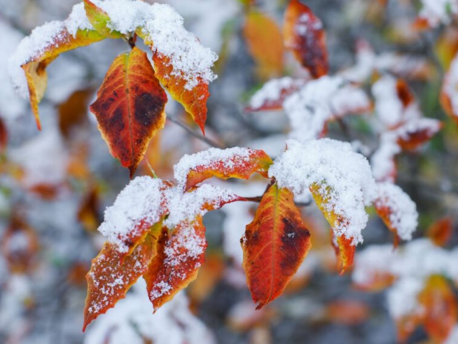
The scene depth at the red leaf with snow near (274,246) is 27.5 centimetres.
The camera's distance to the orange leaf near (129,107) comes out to 27.7 centimetres.
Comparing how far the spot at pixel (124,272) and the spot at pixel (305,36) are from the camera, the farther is the spot at pixel (305,36).
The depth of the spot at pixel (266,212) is 27.8 centimetres.
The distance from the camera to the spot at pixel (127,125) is 27.6 centimetres.
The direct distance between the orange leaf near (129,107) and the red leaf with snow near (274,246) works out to 7.9 centimetres.
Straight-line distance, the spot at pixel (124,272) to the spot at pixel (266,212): 5.9 centimetres.
